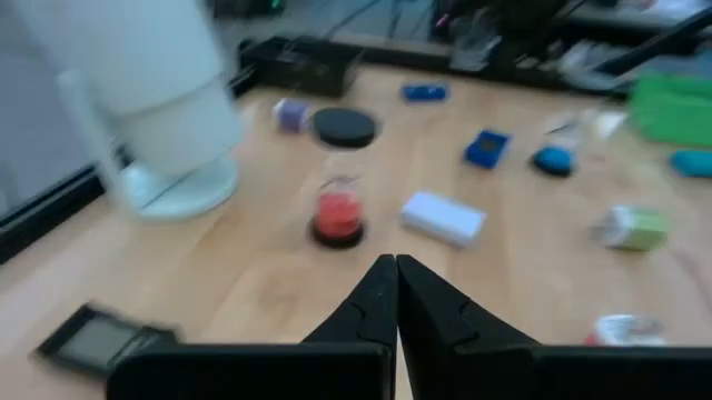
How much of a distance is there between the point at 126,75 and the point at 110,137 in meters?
0.054

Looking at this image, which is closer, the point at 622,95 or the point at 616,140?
the point at 616,140

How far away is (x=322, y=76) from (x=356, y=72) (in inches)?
3.07

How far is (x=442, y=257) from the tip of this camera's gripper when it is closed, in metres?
0.178

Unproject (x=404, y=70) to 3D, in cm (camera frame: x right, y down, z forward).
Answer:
(7.9, -23.1, 62.4)

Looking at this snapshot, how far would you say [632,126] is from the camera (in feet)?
1.629

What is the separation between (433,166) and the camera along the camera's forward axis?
0.384m

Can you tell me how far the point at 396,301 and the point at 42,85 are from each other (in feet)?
10.356

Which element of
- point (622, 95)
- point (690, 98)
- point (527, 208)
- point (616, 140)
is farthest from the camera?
point (622, 95)

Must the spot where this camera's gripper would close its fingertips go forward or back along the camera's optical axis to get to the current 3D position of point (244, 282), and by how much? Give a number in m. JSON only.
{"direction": "forward", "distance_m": 0.137}

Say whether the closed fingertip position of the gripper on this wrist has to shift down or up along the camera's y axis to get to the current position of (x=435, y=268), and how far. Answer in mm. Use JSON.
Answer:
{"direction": "down", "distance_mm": 29}

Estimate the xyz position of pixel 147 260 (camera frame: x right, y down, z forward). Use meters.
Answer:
(-0.152, 0.041, 0.257)

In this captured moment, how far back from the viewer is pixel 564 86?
22.81 inches

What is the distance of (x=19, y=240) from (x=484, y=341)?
0.328 m

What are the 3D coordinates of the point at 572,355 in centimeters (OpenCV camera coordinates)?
(2.1, 1.5, 3.5)

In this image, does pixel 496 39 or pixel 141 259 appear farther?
pixel 496 39

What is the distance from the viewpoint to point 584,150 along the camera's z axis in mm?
432

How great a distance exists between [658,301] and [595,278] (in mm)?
41

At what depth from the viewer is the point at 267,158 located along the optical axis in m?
0.376

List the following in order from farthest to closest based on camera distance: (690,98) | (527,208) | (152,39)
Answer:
(690,98)
(527,208)
(152,39)

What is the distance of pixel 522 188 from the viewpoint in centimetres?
36.1

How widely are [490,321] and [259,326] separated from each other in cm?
18.6

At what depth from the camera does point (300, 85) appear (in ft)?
1.643

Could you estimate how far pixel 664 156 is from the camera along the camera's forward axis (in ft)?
1.423

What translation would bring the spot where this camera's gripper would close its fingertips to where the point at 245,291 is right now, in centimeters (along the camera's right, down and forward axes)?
(-8.6, 4.0, 13.1)

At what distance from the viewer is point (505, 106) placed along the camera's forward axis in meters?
0.524
